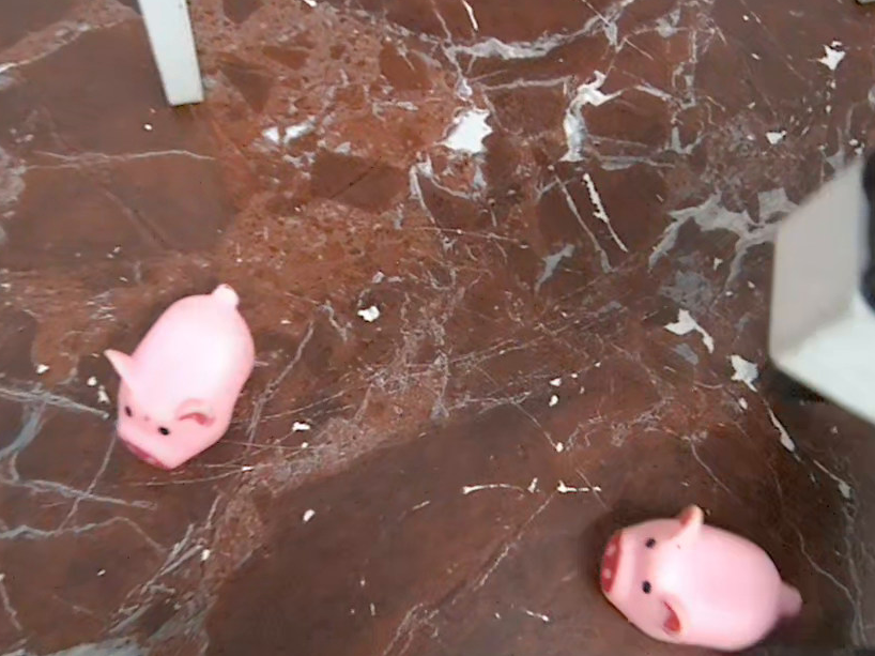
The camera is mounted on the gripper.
Operator: For a 3 inches opening, is the pink pig at pixel x=183, y=376 narrow enough? Yes or no?
Robot: yes
